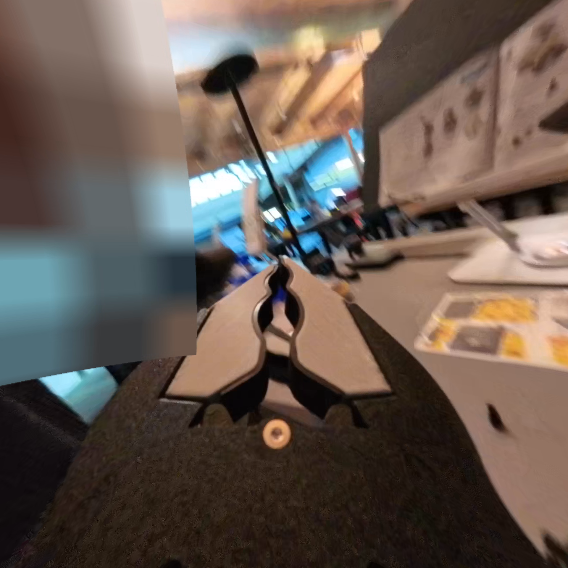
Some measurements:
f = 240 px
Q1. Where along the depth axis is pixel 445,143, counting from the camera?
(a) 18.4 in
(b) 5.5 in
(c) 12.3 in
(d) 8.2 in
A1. c

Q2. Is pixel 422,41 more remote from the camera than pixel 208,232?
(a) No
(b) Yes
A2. a

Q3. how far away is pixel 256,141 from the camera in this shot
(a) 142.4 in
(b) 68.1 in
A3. b

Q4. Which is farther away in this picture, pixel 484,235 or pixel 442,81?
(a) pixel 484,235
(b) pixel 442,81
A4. a

